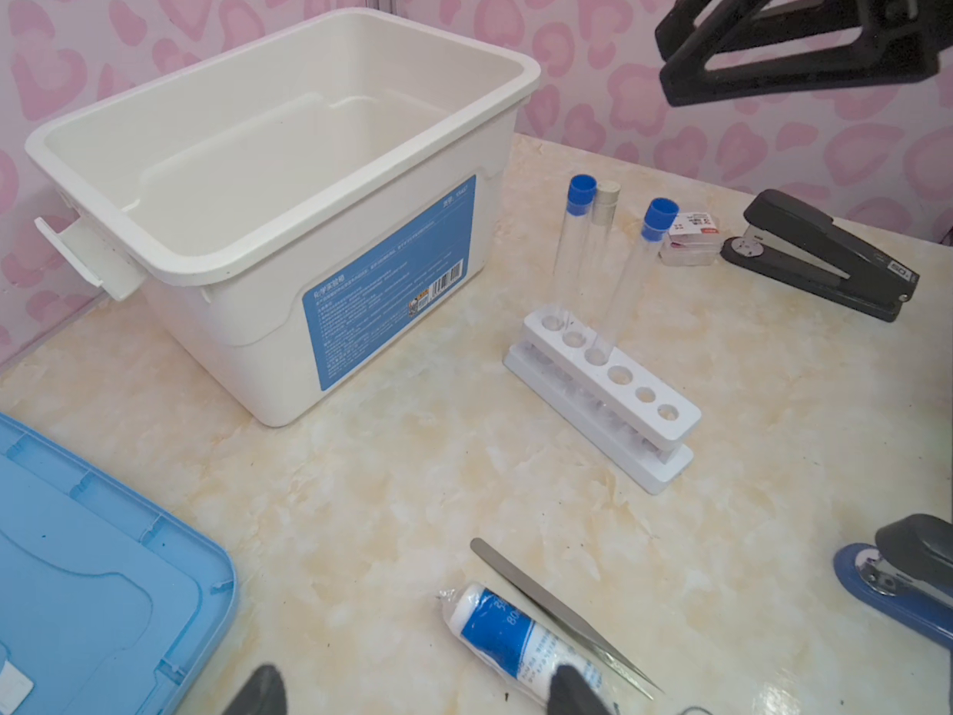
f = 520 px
Is the straight-line distance from the robot's fingertips to the white five-hole rack at (601, 401) at most 60 centimetres?
1) Yes
2) No
1

In which horizontal direction in the image should the gripper be moved to increase its clearance from the metal tweezers at (564, 620)?
1) right
2) left
2

